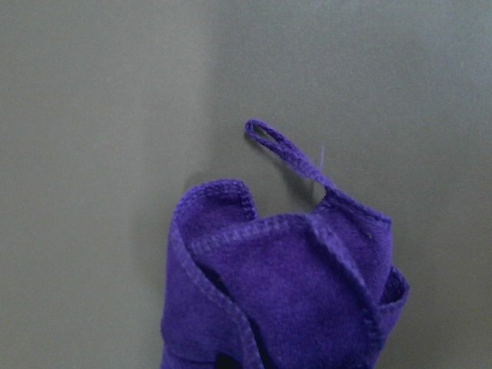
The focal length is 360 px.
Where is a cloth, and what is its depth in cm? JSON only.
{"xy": [282, 291], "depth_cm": 13.2}
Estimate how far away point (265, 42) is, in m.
0.159
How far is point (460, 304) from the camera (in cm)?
16.2
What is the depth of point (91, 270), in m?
0.176
